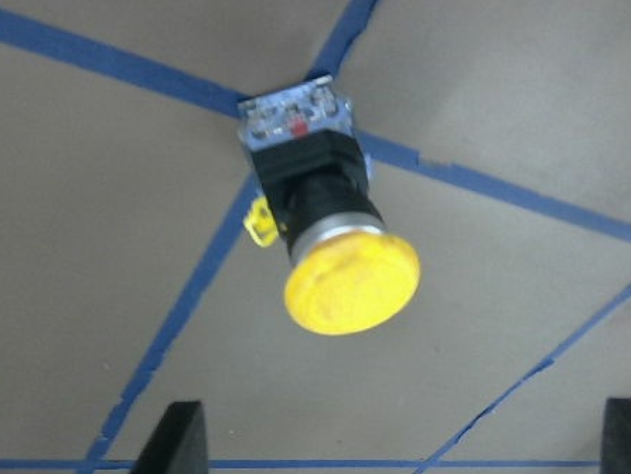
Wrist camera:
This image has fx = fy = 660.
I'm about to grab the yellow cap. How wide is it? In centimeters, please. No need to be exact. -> 4 centimetres
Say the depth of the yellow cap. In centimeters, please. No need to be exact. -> 17 centimetres
